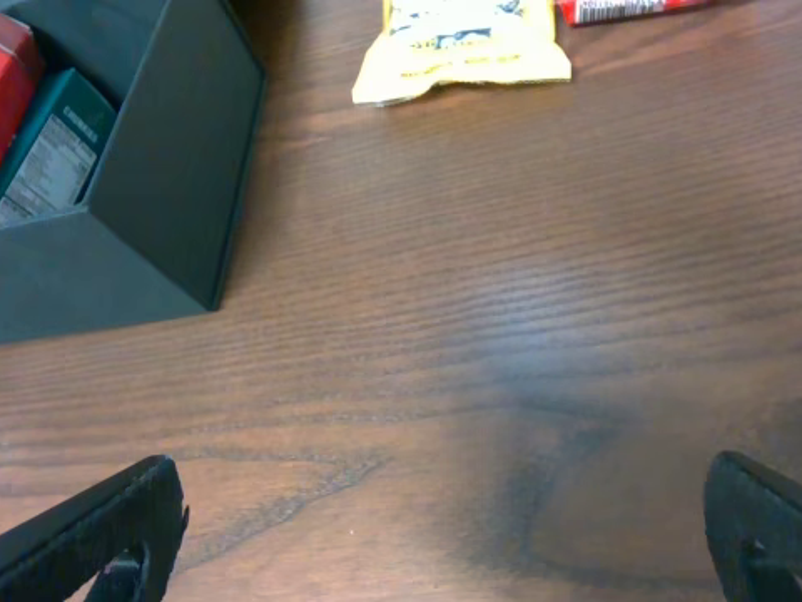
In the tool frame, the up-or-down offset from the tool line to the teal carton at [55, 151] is 2.0 cm up.
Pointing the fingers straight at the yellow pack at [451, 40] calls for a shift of 0.7 cm right and 7.6 cm up.
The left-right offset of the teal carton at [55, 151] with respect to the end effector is 21.8 cm left.
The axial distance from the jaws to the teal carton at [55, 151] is 24.0 cm.
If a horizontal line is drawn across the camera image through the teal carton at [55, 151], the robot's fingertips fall below it.
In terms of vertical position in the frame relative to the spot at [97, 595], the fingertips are further up.
